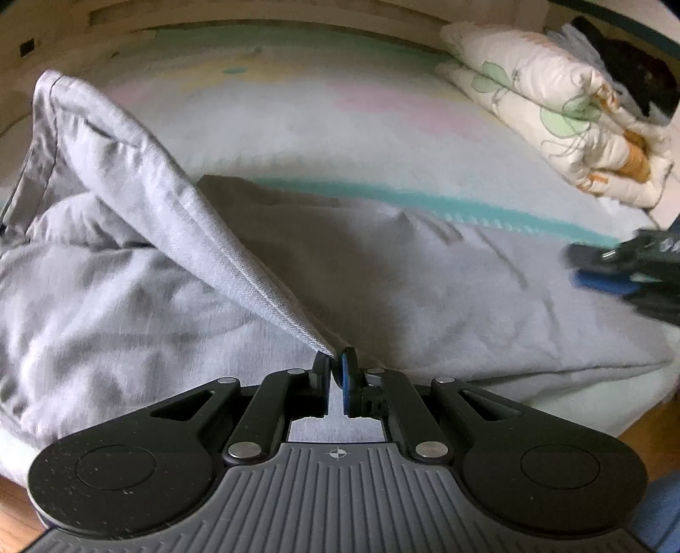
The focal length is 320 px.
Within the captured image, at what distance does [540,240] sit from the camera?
0.34 meters

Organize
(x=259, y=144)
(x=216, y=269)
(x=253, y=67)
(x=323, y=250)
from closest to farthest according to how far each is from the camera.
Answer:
(x=216, y=269), (x=323, y=250), (x=259, y=144), (x=253, y=67)

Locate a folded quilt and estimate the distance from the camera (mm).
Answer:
(553,115), 505 mm

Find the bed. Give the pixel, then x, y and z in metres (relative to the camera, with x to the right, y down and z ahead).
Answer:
(298,106), at (-0.080, -0.300, 0.453)

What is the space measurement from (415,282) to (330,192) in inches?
5.24

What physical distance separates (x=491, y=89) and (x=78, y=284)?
951mm

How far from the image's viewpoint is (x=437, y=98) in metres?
0.65

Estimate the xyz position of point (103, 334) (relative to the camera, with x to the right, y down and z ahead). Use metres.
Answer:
(-0.174, 0.033, 0.174)

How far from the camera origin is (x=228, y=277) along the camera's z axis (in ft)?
0.55

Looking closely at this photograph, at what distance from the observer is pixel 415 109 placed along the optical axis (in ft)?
1.79

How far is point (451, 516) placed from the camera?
42 mm

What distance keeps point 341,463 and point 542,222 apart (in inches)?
17.76

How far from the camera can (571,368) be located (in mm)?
235

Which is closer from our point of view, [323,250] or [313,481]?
[313,481]

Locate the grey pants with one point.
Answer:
(425, 289)

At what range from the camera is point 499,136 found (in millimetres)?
574

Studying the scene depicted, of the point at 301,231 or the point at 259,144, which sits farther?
the point at 259,144

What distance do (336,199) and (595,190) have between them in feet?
2.09

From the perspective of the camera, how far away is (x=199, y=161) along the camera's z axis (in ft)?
1.03

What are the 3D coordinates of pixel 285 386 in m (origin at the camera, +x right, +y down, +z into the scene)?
(-0.018, 0.029, 0.090)
